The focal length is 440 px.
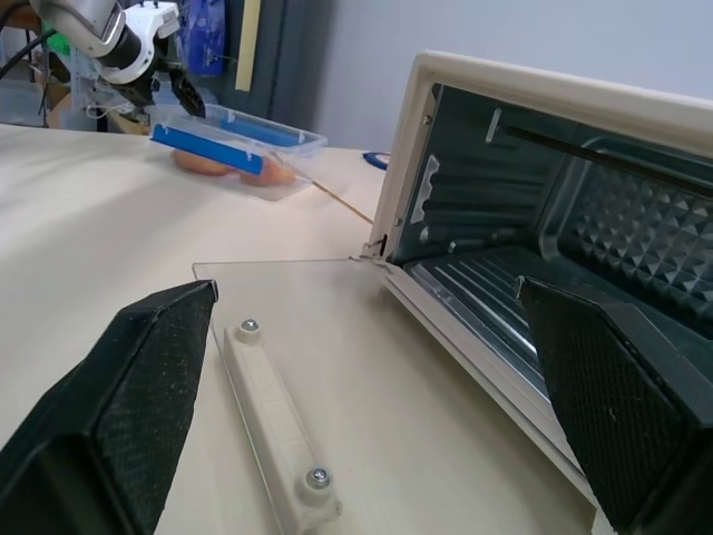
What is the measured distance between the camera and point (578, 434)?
76 mm

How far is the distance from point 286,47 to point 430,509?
108.2cm

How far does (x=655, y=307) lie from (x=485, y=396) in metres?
0.19

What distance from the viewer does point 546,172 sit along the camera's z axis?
406 mm

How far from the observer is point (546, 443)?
0.22m

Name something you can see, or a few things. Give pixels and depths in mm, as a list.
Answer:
- white bar handle (274, 440): 201 mm

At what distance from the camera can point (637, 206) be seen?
1.210 ft

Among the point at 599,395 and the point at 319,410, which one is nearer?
the point at 599,395

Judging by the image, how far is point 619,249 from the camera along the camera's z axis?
0.38m

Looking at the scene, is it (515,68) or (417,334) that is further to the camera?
(417,334)

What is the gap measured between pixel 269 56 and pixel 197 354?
1142 millimetres

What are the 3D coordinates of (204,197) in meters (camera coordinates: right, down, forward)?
(-0.164, -0.076, 0.488)

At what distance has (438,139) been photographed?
0.33 meters

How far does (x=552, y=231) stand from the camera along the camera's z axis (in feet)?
1.42

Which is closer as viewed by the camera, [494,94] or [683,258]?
[494,94]

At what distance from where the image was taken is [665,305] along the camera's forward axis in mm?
356

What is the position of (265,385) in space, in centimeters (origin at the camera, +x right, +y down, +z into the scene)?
(-4.5, 6.2, 23.0)

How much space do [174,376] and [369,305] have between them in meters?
0.28
